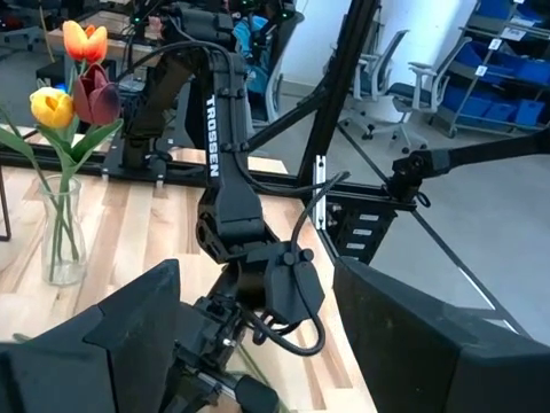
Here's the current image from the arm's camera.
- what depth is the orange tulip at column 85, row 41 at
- 41.4cm.
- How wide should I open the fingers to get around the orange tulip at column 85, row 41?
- 4.8cm.
